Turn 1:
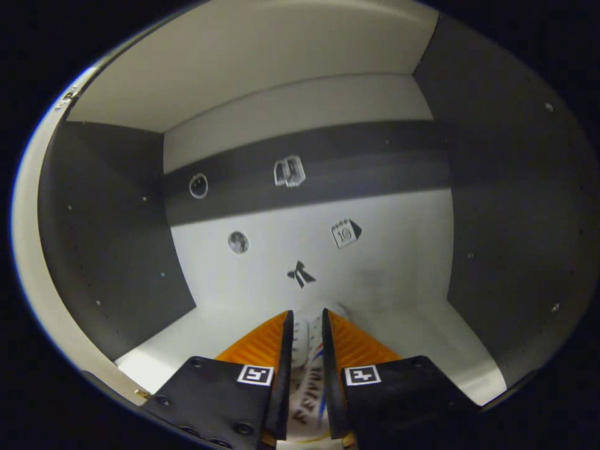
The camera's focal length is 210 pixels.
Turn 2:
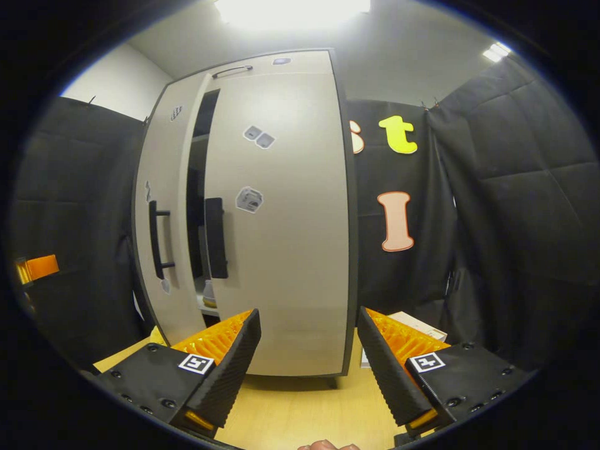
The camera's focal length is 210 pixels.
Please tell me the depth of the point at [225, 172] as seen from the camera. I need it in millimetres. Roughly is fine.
292 mm
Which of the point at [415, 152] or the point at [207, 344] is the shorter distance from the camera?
the point at [207, 344]
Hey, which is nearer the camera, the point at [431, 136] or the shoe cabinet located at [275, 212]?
the shoe cabinet located at [275, 212]
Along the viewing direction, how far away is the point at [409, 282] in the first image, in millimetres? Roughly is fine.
258 mm
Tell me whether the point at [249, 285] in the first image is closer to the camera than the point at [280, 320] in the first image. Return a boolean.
false
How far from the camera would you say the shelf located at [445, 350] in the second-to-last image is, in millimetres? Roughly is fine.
147 mm
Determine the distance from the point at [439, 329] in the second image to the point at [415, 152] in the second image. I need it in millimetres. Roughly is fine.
1079 mm
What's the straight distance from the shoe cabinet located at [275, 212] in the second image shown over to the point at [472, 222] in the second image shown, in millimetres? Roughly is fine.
860 mm
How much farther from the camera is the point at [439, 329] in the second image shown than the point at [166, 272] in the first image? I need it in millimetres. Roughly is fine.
399 mm
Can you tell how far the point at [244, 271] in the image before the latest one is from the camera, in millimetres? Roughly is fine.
311 mm
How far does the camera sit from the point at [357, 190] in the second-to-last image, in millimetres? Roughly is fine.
253 mm
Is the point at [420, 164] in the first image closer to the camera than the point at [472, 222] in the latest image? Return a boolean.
true
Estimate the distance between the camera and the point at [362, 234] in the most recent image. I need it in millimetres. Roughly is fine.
814 mm
